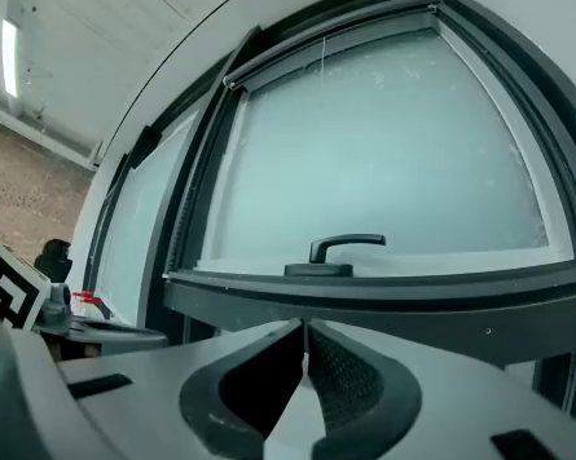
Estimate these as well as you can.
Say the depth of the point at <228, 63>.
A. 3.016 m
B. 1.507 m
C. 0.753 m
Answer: C. 0.753 m
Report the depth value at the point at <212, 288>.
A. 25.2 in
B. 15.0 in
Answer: B. 15.0 in
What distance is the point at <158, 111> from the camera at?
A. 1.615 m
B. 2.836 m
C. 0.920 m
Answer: A. 1.615 m
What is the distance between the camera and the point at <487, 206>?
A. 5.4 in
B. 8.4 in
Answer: B. 8.4 in
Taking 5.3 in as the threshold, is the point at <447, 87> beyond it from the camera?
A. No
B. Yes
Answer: B. Yes
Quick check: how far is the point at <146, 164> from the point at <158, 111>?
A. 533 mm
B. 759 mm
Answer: B. 759 mm
